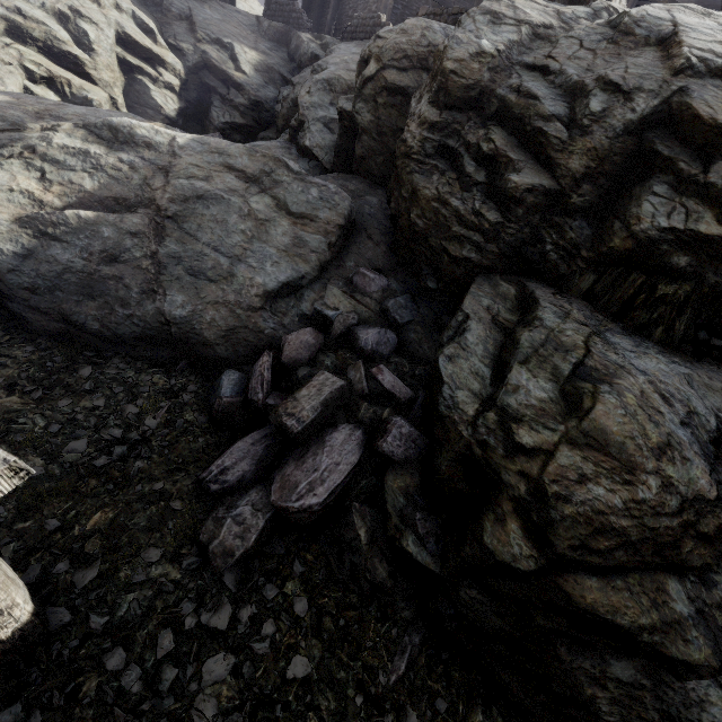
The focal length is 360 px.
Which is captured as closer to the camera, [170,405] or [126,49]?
[170,405]

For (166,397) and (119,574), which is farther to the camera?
(166,397)

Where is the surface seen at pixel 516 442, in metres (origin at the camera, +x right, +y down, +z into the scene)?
(1.34, 0.71, 3.11)

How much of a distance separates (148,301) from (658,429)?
6491mm

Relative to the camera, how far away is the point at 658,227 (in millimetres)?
3830

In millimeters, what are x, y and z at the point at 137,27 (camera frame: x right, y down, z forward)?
(-7022, -10454, 11320)

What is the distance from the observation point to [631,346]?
12.6 ft

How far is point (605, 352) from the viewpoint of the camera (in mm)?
3613

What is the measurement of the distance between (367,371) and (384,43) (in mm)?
6919

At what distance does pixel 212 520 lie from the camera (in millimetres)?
4020

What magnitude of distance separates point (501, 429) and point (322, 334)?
3392mm

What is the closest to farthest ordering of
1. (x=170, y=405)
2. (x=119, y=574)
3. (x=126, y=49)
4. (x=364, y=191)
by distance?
(x=119, y=574)
(x=170, y=405)
(x=364, y=191)
(x=126, y=49)

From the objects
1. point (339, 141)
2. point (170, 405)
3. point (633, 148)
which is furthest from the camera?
point (339, 141)

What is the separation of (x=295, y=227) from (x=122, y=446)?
4.24 m

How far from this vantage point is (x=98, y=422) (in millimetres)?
4699

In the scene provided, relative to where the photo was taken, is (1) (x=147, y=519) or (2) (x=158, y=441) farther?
(2) (x=158, y=441)

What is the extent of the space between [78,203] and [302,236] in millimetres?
3402

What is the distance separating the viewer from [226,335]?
5.74m

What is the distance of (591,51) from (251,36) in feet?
46.1

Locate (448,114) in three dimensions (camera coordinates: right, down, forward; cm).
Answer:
(128, -362, 530)

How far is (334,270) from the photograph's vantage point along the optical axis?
6.56 m

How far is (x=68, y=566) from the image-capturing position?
3469 millimetres

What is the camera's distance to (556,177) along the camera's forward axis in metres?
4.58
